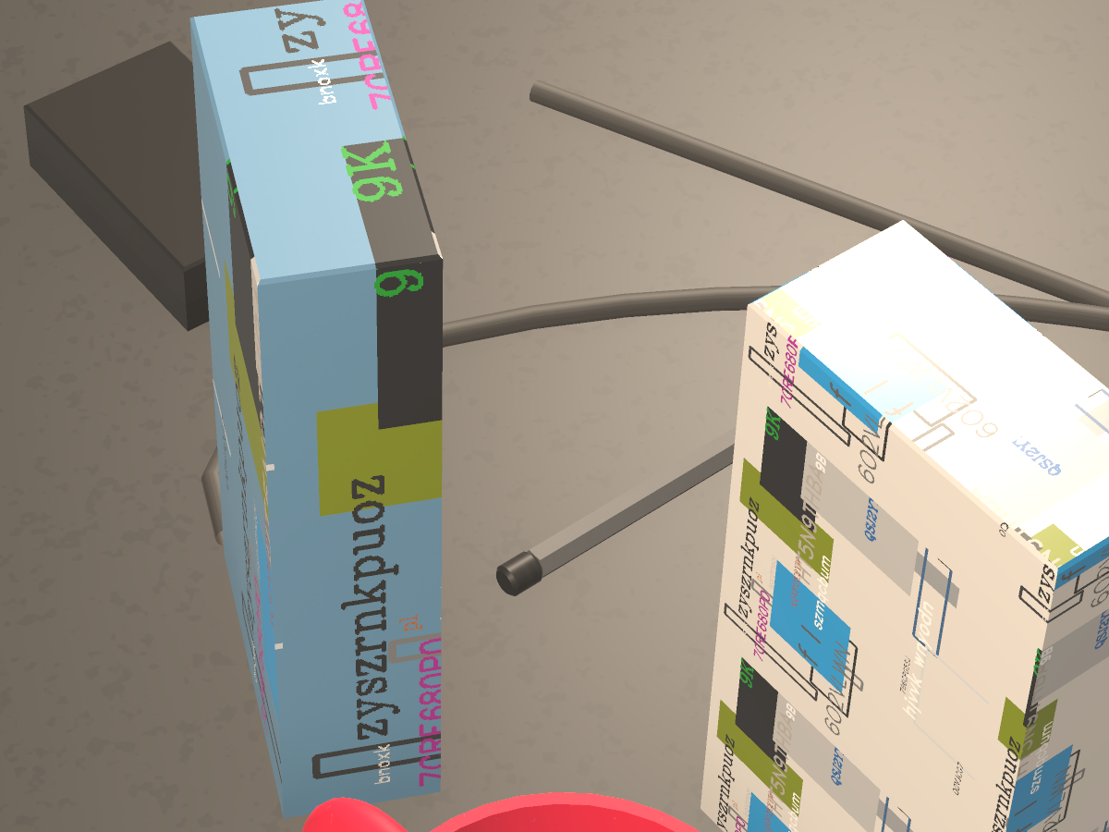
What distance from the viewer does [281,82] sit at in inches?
28.18

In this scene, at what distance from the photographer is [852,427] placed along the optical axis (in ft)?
2.212

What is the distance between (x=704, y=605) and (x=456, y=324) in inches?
4.33

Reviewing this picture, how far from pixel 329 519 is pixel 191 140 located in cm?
22.5

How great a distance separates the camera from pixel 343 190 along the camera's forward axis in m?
0.693

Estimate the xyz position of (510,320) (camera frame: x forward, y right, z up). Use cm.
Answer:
(90.7, -1.2, 2.5)

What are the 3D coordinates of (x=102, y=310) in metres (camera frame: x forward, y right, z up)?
(0.914, -0.119, 0.028)

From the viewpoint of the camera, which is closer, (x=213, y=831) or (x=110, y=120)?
(x=213, y=831)

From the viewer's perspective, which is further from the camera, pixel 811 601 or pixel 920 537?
pixel 811 601

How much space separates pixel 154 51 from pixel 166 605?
182 millimetres

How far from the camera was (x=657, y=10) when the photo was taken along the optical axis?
1.005 meters

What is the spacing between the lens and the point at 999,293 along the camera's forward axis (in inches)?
36.50

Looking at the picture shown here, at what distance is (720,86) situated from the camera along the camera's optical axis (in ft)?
3.223

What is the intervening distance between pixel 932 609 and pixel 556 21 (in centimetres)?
36.2

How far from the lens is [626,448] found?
2.900 feet

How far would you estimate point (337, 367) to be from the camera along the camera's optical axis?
2.286 ft

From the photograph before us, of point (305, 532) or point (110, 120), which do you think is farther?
point (110, 120)
